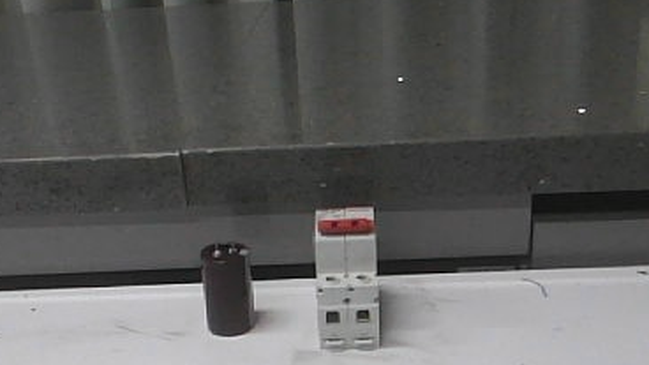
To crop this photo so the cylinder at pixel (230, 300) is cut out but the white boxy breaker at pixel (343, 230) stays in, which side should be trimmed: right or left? Left.
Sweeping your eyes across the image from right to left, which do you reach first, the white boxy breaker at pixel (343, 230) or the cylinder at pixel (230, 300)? The white boxy breaker.
